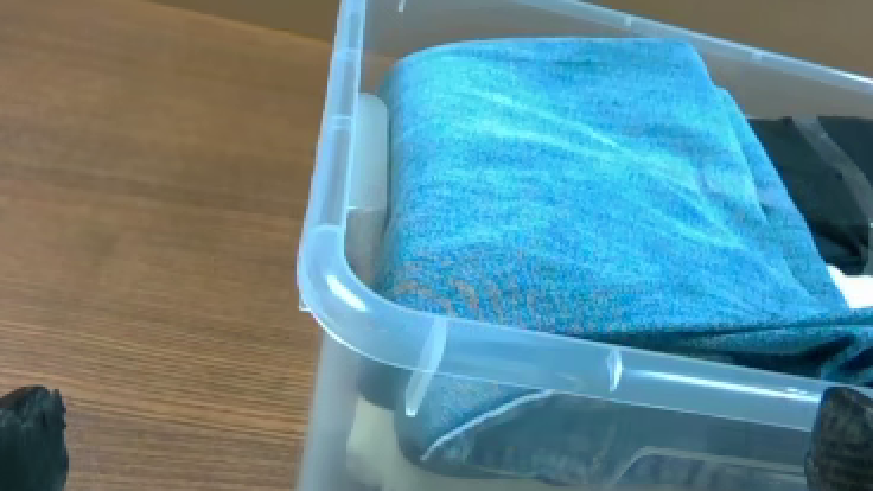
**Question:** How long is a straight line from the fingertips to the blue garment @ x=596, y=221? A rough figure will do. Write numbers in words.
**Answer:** Seven inches

